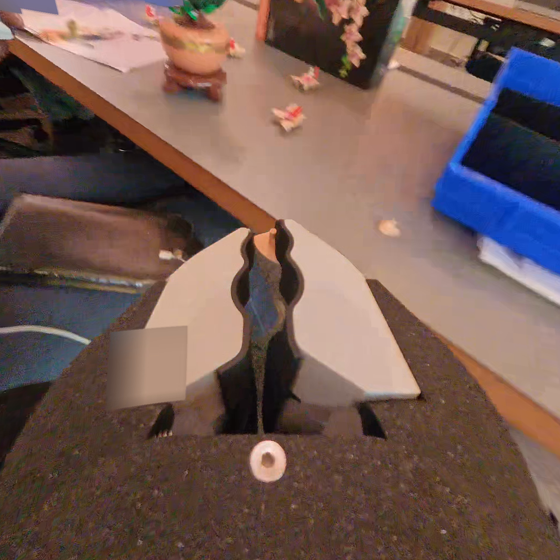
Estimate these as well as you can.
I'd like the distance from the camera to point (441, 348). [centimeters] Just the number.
7.6
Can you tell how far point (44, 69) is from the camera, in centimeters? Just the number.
36.6
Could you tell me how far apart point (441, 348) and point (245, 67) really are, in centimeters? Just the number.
54.1
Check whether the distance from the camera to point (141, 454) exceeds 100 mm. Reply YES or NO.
NO.
